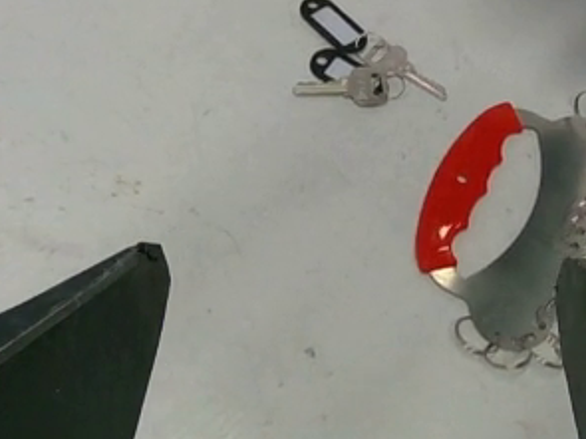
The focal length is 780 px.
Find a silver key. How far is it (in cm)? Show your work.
Location: (362, 84)
Opposite edges: (294, 86), (386, 86)
Span in the image = 386 - 294 = 92 px
Actual span ≈ 5.2 cm
Depth = focal length · actual span / span in the image = 780 · 5.2 / 92 = 44.1 cm
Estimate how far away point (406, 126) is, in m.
0.440
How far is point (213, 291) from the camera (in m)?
0.381
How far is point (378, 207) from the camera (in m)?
0.415
